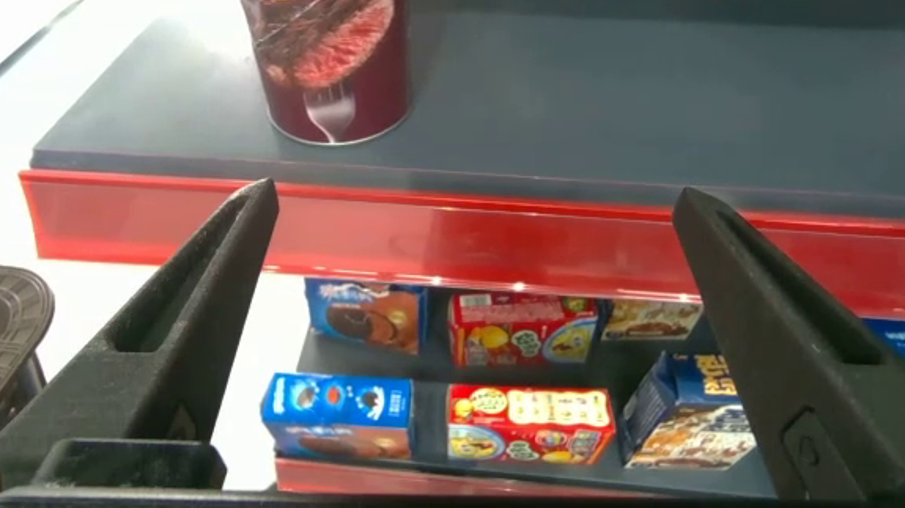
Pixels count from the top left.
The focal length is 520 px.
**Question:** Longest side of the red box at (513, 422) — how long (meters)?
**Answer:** 0.155 meters

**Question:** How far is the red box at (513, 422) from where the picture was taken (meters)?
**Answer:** 0.483 meters

